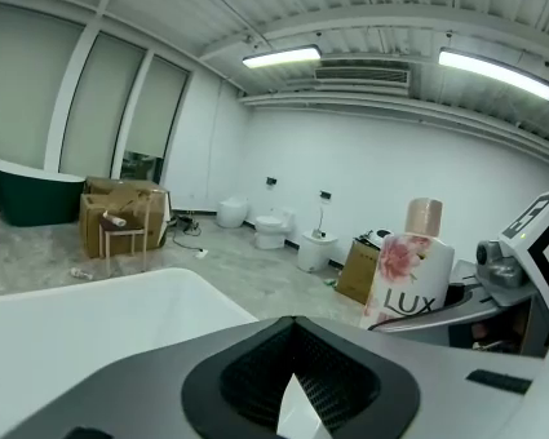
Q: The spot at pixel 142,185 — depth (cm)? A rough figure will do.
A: 198 cm
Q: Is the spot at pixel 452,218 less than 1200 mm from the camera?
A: no
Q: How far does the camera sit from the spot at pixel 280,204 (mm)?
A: 3647 mm
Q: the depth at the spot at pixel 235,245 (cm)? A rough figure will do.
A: 287 cm
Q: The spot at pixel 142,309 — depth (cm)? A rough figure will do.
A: 65 cm
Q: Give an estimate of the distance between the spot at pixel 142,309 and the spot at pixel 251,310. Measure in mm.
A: 1027 mm
